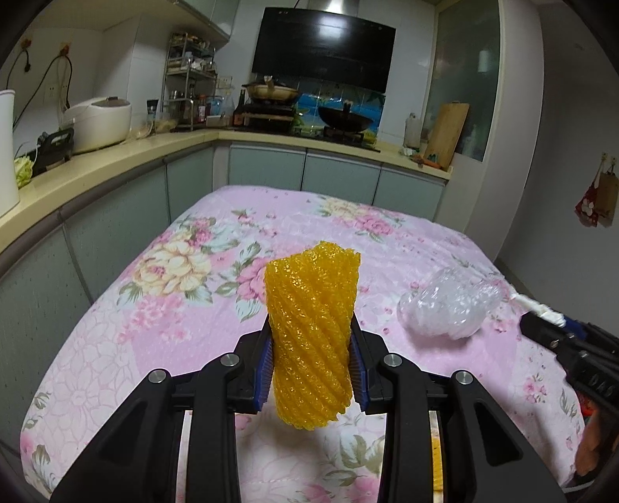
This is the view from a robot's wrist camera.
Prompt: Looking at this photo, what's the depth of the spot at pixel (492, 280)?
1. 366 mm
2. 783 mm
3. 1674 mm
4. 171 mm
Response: 1

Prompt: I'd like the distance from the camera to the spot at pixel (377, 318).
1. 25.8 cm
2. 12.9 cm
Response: 1

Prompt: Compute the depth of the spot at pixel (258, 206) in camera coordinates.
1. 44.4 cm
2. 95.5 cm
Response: 1

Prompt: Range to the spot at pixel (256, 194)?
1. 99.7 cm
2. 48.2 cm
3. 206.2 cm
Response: 2

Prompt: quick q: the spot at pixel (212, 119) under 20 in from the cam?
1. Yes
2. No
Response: 2

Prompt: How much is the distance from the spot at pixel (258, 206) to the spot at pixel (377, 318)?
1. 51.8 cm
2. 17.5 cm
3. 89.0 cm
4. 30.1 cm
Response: 4

